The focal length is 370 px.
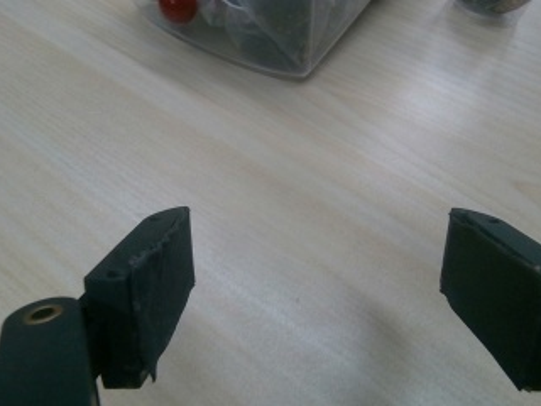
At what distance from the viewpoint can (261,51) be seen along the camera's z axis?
18.0 cm

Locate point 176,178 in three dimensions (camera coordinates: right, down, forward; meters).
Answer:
(-0.039, -0.010, 0.154)

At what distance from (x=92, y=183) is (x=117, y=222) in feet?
0.073

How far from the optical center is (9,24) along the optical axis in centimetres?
20.6

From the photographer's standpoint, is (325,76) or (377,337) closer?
(377,337)

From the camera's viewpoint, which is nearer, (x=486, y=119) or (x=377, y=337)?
(x=377, y=337)

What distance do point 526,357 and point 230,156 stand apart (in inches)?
4.93

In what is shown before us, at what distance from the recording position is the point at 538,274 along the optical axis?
0.064 meters

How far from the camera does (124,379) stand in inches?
2.70

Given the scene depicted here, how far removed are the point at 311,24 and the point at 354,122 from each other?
0.158ft

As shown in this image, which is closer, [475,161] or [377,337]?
[377,337]

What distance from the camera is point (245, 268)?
134mm

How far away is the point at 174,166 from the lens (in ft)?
0.517

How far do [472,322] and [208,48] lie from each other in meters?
0.175

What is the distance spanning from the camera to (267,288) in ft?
0.427

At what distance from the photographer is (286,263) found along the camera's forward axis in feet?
0.444

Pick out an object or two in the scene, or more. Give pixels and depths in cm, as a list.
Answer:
- dispenser (264, 32): 16.9 cm

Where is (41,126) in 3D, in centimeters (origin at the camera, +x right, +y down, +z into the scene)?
(-10.2, -3.4, 16.7)
